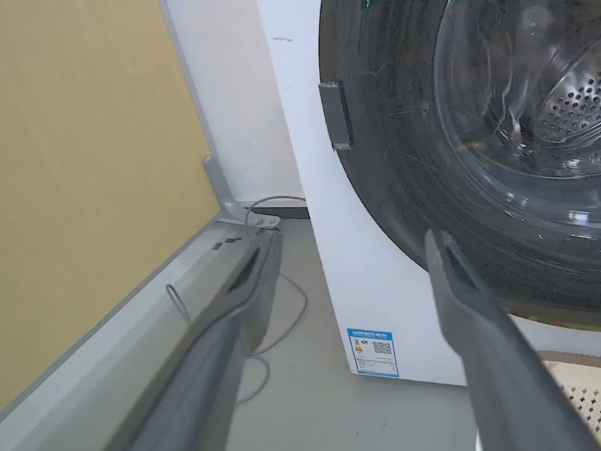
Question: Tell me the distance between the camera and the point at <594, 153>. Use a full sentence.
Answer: In this image, the depth of the point at <594, 153> is roughly 32.5cm.

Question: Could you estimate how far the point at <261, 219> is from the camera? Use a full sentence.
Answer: By my estimate, the point at <261, 219> is 112.8cm from the camera.

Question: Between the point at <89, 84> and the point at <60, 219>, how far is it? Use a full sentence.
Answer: Measured point to point, the point at <60, 219> and the point at <89, 84> are 27.3cm apart.

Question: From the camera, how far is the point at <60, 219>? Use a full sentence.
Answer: Relative to the camera, the point at <60, 219> sits at a depth of 76.0cm.

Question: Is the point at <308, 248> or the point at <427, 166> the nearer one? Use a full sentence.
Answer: Between the point at <308, 248> and the point at <427, 166>, the one that comes first in depth is the point at <427, 166>.

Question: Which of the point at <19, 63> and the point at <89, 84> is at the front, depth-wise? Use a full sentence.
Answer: Of the point at <19, 63> and the point at <89, 84>, the camera is closer to the point at <19, 63>.

